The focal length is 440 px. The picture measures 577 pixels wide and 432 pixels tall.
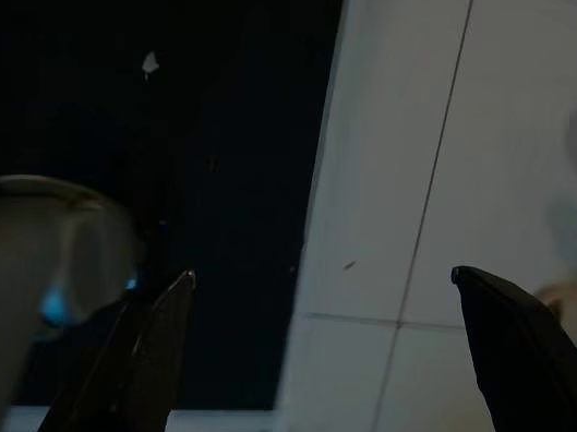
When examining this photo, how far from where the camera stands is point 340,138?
0.57m

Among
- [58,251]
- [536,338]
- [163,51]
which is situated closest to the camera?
[536,338]

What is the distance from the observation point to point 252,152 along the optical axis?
543 mm

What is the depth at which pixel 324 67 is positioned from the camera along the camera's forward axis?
1.772 ft

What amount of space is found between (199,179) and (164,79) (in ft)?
0.40

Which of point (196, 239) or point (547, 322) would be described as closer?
point (547, 322)

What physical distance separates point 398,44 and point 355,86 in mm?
80

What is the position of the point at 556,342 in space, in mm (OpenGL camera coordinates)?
(48, -22, -78)

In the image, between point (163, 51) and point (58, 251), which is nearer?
point (58, 251)

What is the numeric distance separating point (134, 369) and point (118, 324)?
1.2 centimetres

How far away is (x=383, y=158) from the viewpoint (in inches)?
23.45

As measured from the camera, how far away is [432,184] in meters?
0.63

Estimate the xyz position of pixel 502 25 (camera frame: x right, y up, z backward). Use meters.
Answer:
(0.291, 0.259, -0.599)

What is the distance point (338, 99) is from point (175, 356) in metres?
0.50

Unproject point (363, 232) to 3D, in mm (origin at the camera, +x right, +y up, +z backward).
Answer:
(104, -23, -613)

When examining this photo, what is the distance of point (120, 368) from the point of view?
71mm

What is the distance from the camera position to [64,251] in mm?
263

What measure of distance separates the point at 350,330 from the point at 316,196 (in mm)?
206

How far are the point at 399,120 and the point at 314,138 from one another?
12.3 cm

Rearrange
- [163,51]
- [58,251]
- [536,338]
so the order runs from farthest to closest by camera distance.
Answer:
[163,51] > [58,251] > [536,338]

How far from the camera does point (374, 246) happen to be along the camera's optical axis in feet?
2.04

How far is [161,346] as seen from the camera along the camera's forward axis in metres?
0.09

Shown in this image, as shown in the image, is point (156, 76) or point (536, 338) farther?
point (156, 76)
